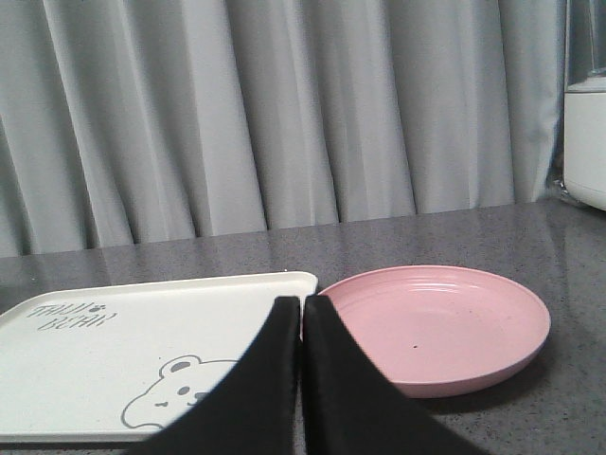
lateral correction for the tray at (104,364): left
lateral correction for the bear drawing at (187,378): left
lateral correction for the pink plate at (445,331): right
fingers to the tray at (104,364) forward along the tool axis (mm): 251
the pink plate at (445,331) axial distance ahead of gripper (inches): 9.0
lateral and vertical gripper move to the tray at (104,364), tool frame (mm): left by 176; down by 211
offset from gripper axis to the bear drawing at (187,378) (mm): left by 91; down by 193
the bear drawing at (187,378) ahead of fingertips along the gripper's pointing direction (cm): 20.9
